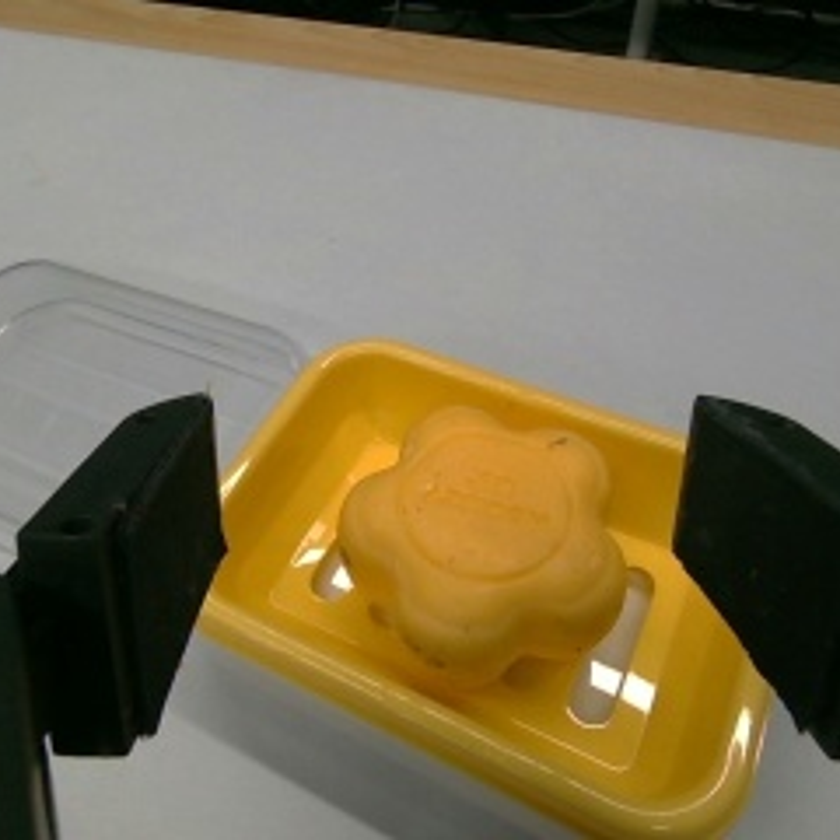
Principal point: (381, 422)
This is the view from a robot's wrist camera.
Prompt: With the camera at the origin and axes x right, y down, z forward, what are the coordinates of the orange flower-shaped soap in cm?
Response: [2.2, 2.4, 16.0]

